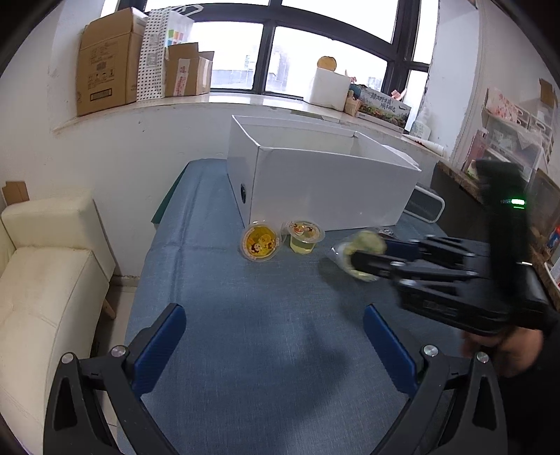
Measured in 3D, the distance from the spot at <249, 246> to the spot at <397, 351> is 19 centimeters.
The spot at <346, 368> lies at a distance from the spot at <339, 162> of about 22 centimeters.
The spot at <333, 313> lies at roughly 21 centimeters from the camera.
